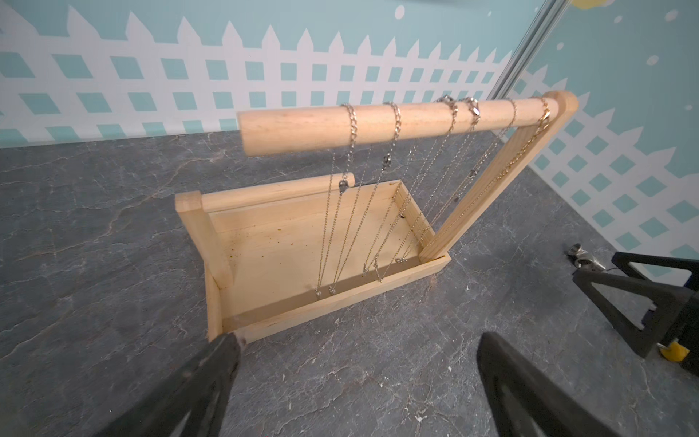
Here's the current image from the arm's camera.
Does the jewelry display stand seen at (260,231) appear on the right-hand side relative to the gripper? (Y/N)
N

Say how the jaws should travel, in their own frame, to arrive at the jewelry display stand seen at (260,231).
left by 0.130 m, down by 0.092 m and forward by 0.236 m

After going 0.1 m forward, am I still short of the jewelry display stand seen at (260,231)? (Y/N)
Y

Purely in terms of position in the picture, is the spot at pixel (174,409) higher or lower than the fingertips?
lower

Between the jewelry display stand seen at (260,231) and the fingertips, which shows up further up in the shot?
the jewelry display stand seen at (260,231)

